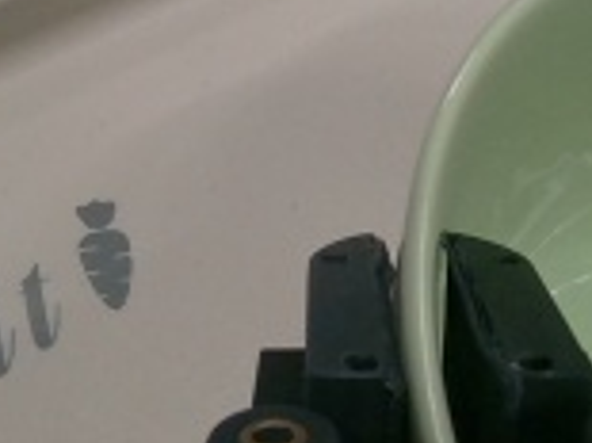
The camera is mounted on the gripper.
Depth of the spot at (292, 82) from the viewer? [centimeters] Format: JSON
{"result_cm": 16.0}
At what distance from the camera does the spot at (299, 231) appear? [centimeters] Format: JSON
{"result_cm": 14.4}
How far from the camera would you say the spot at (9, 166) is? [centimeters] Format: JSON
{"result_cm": 14.1}
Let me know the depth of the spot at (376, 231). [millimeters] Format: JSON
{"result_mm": 147}
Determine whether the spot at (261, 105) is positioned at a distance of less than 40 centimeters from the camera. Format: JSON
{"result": true}
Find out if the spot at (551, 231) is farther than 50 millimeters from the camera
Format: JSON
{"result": true}
